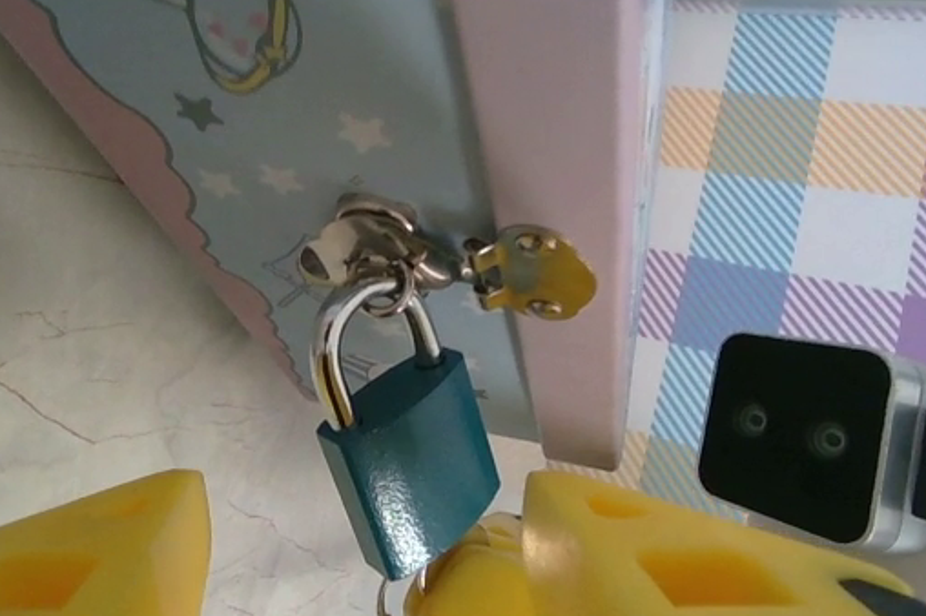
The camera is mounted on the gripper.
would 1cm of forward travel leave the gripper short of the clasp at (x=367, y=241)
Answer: yes
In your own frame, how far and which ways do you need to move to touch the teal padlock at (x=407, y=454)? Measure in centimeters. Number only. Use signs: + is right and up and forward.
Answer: 0.6, 0.0, 1.0
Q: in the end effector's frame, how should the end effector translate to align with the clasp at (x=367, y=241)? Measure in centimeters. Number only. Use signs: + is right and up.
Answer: 0.0, 2.7
